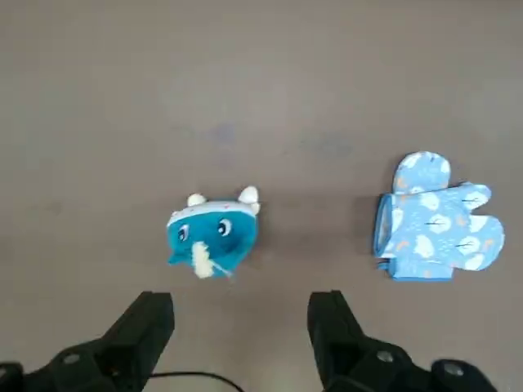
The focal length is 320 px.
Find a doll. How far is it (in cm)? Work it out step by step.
Position in the image: (214, 233)
Opposite edges: (167, 234), (257, 231)
Size in pixels = √((257 − 167)² + (234 − 231)²) = 90 px
Actual size ≈ 13.8 cm
Distance = focal length × actual size ÷ size in pixels = 320 × 13.8 ÷ 90 = 49.1 cm
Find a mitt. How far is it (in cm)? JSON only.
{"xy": [433, 221], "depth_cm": 59.4}
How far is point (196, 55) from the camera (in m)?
0.57
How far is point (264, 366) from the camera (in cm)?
68.9
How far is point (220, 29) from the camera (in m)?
0.57
